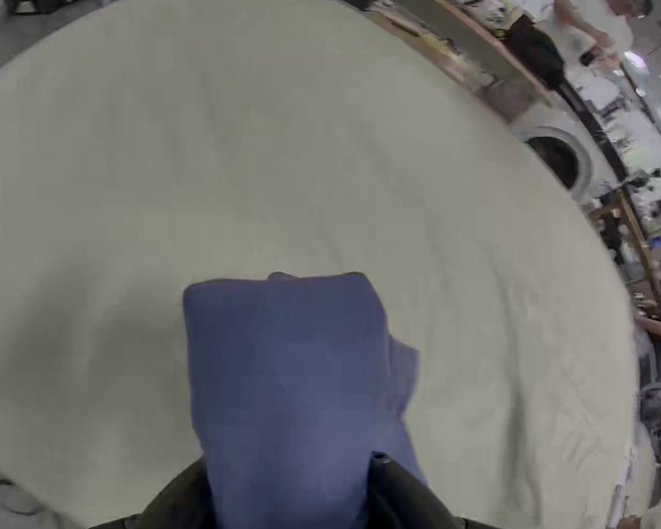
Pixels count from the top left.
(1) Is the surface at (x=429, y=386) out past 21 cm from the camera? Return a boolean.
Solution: True
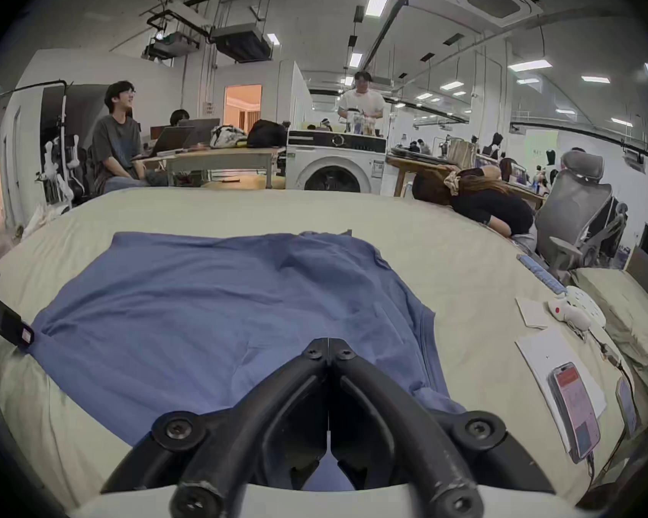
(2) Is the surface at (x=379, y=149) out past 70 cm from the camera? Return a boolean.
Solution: True
